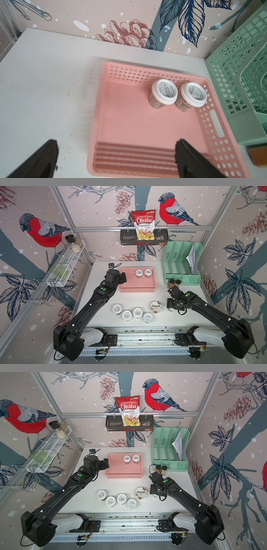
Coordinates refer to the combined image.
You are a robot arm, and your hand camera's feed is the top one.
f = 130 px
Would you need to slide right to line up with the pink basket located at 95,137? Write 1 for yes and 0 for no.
0
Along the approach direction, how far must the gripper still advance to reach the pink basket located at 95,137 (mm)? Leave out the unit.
113
